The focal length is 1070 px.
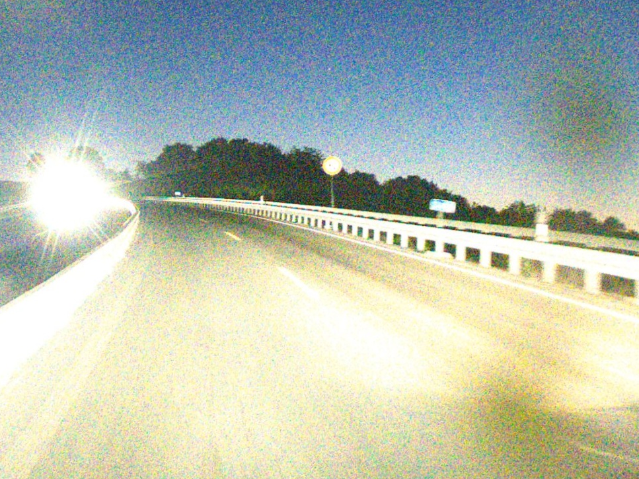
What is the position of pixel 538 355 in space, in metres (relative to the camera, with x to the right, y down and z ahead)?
(2.06, 1.04, 10.36)

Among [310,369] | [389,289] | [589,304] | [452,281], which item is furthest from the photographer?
[452,281]

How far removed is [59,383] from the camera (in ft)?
27.1

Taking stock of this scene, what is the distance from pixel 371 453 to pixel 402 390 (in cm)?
208

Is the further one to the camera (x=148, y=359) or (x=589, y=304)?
(x=589, y=304)

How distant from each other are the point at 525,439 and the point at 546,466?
29.8 inches

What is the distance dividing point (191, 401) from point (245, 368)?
136cm

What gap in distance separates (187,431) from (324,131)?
38633 millimetres

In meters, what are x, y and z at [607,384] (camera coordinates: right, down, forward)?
(2.32, 1.11, 8.91)

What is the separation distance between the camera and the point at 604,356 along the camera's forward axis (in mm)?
10449

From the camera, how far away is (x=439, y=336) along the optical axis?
37.9 ft

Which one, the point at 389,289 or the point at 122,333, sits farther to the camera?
the point at 389,289

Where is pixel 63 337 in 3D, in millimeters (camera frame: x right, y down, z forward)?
(-2628, 971, 10878)

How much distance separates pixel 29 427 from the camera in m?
6.78

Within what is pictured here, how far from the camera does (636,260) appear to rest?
15.3 m

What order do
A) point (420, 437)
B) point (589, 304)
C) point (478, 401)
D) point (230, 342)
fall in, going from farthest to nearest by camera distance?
point (589, 304)
point (230, 342)
point (478, 401)
point (420, 437)

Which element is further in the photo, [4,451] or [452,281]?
[452,281]

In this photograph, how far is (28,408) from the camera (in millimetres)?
7359

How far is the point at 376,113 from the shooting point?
45.3 meters

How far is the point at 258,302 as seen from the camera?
1459 centimetres

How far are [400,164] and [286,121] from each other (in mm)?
5073

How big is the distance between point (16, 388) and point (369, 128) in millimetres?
37760

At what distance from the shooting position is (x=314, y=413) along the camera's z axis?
7449 mm
